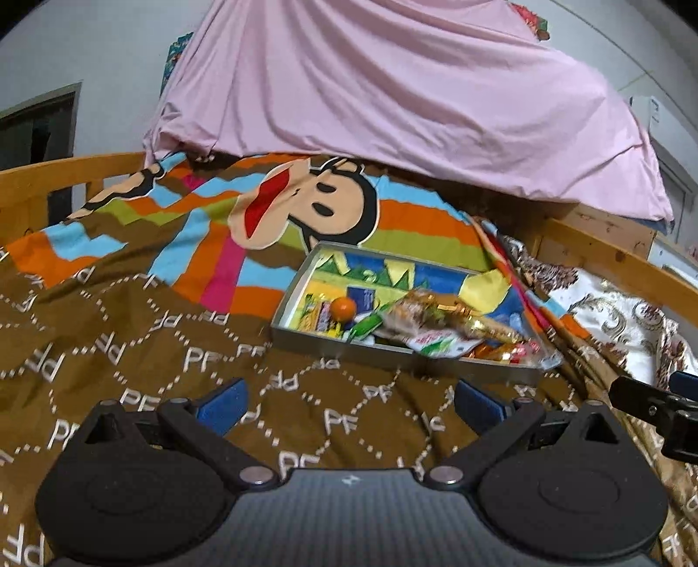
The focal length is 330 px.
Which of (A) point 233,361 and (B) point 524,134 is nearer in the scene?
(A) point 233,361

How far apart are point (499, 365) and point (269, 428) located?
0.881ft

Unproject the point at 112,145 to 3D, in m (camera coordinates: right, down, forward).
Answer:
(-0.955, -0.631, 0.911)

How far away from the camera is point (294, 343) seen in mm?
370

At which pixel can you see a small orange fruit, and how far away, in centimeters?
[343, 309], 41.6 centimeters

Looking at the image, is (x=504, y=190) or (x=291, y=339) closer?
(x=291, y=339)

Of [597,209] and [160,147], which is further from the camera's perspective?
[160,147]

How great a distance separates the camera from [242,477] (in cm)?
5.8

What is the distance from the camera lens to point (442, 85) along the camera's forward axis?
67.9 cm

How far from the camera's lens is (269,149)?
2.468 ft

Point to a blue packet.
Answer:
[361,299]

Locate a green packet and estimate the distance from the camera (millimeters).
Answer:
(365, 325), 378 millimeters

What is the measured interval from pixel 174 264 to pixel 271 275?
0.15m

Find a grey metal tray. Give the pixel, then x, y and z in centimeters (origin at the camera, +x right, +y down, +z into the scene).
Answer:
(340,345), at (-1.3, 4.9, 36.6)

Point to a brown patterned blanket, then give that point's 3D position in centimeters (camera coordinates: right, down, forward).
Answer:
(174, 349), at (-16.9, 4.4, 27.2)

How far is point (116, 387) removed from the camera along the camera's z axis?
215 millimetres

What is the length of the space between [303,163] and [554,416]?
71.3 cm

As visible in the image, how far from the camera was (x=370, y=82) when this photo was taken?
2.410ft

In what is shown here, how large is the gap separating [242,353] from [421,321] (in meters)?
0.22

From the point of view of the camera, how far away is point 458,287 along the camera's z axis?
56.6cm

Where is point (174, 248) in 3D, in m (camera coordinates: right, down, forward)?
(-0.250, -0.077, 0.402)

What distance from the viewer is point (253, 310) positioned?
16.07 inches

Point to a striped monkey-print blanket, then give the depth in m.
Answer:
[305, 204], 0.621 m
